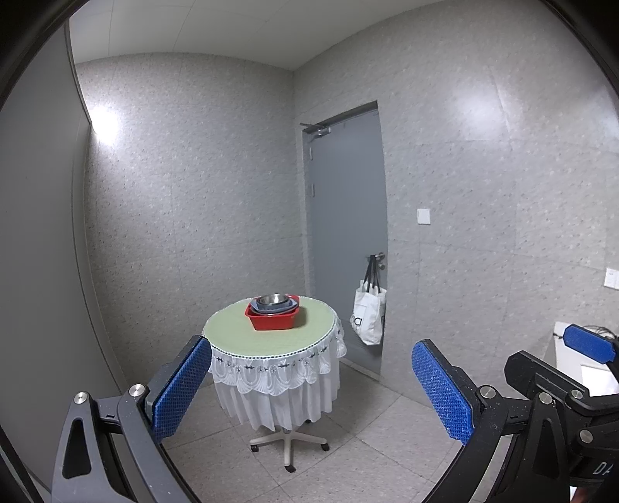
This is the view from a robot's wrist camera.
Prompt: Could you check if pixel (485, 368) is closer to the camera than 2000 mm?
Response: yep

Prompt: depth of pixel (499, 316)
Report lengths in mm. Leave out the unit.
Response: 852

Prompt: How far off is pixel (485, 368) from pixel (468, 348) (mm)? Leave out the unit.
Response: 152

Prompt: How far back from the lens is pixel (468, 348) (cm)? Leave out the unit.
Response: 100.0

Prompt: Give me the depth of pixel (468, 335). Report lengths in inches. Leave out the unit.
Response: 39.1

